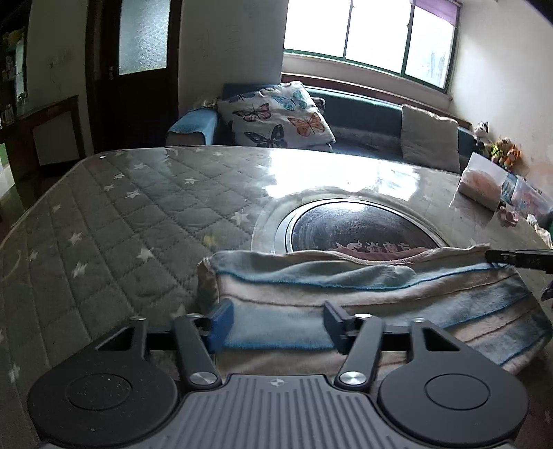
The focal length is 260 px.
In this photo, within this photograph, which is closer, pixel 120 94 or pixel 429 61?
pixel 120 94

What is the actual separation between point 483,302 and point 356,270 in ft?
0.601

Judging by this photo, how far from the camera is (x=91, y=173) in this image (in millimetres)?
405

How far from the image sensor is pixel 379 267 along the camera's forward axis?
26.4cm

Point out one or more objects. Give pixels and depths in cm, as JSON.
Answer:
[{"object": "round dark plate", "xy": [353, 228], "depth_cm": 34.6}, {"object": "striped cloth", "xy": [346, 290], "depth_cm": 24.0}, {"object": "sofa", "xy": [363, 117], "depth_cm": 167.0}, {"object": "butterfly pillow", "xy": [277, 117], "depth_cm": 135.8}]

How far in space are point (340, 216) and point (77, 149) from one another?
243.1cm

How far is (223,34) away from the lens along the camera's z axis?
133.6cm

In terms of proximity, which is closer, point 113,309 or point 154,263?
point 113,309

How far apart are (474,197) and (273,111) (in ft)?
3.971

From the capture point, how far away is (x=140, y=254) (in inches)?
10.09

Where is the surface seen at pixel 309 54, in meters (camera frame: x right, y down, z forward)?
(0.305, -1.849, 2.010)

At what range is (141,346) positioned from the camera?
0.072 meters

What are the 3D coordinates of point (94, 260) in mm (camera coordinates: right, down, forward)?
(-211, 21, 237)

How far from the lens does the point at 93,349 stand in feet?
0.208

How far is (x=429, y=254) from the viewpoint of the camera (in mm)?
284

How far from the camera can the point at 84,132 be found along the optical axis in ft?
5.227

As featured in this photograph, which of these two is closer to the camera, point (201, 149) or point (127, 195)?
point (127, 195)

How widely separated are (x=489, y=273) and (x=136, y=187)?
556 mm
